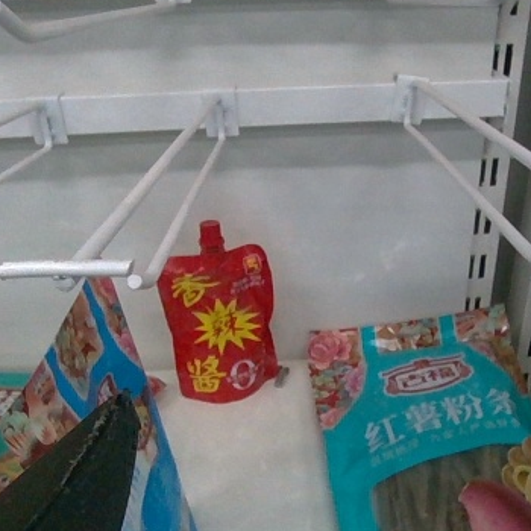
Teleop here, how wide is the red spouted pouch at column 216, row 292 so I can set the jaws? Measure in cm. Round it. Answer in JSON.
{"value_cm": 9}
